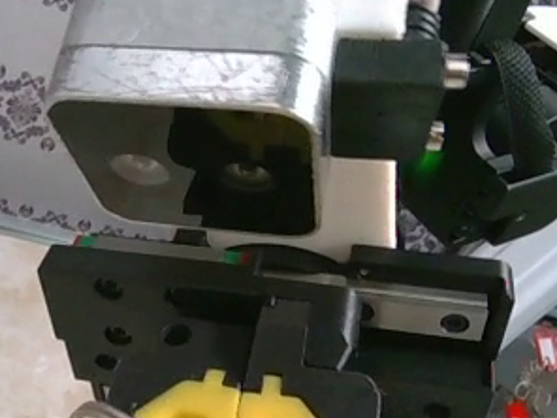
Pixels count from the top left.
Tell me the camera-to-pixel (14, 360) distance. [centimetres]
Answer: 51.0 cm.
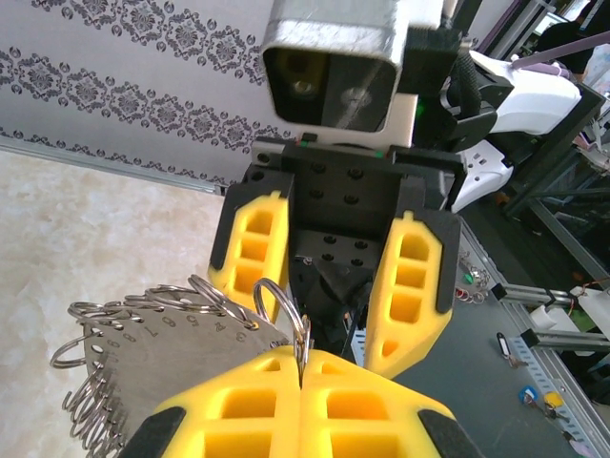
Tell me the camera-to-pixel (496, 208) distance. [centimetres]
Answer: 357.9 cm.
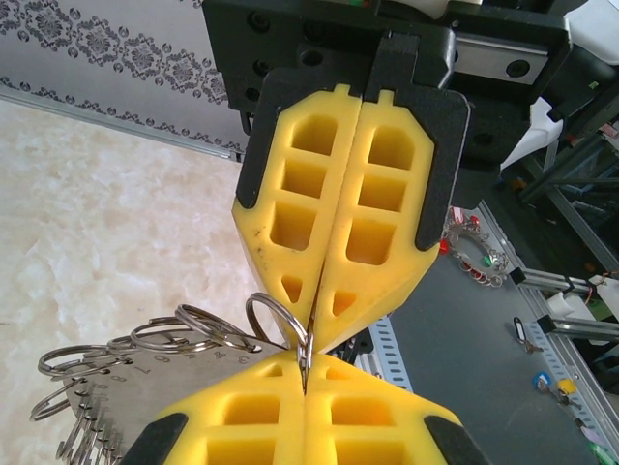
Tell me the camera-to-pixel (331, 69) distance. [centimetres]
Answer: 9.9 cm.
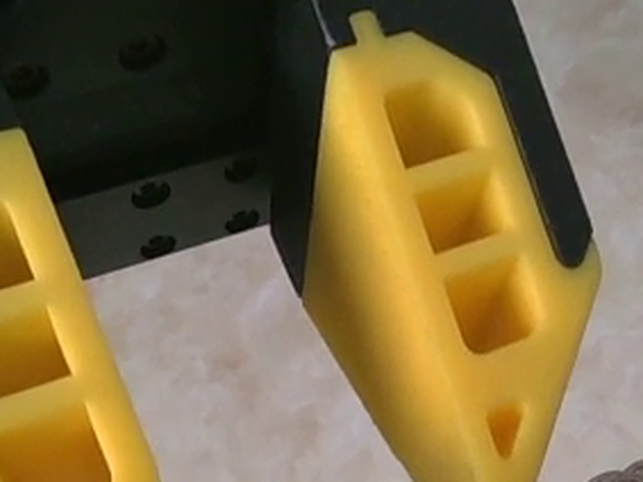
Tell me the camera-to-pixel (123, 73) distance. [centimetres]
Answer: 13.1 cm.
